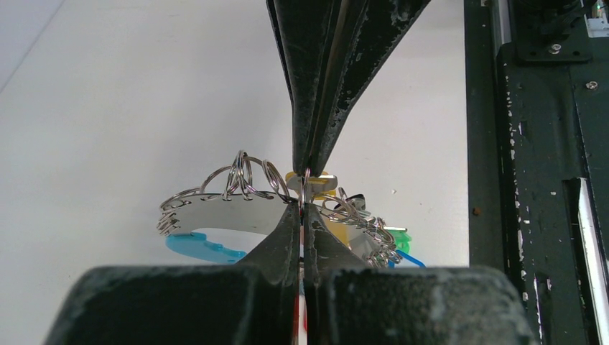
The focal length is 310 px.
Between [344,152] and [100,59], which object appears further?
[100,59]

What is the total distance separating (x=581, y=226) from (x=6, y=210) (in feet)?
2.117

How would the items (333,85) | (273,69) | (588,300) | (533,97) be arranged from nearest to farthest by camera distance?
(333,85)
(588,300)
(533,97)
(273,69)

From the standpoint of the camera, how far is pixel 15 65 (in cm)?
51.8

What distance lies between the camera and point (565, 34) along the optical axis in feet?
1.109

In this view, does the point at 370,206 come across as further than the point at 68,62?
No

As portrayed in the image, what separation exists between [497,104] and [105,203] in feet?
1.556

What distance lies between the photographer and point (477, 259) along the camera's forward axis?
11.08 inches

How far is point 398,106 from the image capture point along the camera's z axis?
358 millimetres

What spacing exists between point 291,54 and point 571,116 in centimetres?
35.1

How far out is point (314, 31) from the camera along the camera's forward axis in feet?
0.281

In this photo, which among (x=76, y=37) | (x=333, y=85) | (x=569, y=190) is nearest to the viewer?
(x=333, y=85)

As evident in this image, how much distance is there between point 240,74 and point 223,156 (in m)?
0.127

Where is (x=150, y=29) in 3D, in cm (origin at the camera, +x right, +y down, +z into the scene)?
(-25.7, -23.9, 50.3)

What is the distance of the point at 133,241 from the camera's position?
0.348 metres

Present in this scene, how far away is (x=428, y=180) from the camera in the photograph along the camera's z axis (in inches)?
12.42

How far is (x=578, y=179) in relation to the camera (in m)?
0.285

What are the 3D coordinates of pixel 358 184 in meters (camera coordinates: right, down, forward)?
(0.054, 0.010, 0.327)

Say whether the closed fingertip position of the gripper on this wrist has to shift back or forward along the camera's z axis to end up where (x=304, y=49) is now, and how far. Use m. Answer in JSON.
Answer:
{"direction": "back", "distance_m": 0.060}

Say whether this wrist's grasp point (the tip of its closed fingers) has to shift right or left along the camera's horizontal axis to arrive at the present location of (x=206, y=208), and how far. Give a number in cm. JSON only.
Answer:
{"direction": "left", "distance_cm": 4.9}

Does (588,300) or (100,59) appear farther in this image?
(100,59)

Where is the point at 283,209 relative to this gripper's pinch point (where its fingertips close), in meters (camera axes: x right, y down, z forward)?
(-0.009, -0.001, 0.002)

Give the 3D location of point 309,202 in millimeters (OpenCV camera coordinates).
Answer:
(1, 13, 146)

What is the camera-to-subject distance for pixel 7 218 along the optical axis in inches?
15.48

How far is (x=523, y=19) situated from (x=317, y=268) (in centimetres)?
43.4

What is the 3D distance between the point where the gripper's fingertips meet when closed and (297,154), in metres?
0.034

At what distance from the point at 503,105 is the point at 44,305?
1.794ft
